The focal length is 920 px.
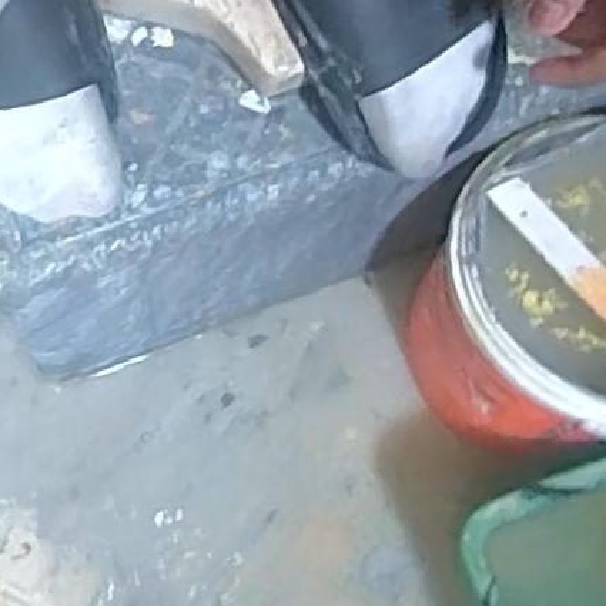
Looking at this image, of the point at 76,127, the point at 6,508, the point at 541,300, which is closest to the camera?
the point at 76,127

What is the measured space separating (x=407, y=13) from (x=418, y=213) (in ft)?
0.648

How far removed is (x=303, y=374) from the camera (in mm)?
701

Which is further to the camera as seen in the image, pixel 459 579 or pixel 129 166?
pixel 459 579

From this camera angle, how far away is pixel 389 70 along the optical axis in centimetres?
46.7

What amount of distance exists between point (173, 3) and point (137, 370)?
0.947 ft

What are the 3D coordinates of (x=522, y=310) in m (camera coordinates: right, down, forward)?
(0.125, 0.004, 0.542)

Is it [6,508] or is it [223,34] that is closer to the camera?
[223,34]

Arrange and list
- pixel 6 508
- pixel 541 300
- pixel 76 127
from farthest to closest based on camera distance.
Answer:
1. pixel 6 508
2. pixel 541 300
3. pixel 76 127

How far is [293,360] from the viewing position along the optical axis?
27.69 inches

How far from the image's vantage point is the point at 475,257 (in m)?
0.535

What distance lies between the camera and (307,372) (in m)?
0.701

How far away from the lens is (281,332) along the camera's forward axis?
2.327ft

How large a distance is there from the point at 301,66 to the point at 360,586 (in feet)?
1.205

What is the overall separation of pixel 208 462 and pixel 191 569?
0.075 m

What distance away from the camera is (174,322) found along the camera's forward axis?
0.643 m

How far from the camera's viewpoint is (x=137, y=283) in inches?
21.24

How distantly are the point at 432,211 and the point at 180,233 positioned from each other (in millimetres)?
206

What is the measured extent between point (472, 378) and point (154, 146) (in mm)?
247

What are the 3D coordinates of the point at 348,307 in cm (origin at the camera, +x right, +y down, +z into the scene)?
(3.5, 0.3, 72.3)

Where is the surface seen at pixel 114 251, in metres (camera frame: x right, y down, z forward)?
(-0.106, -0.029, 0.507)

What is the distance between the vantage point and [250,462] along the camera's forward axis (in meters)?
0.675

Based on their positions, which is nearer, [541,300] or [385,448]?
[541,300]
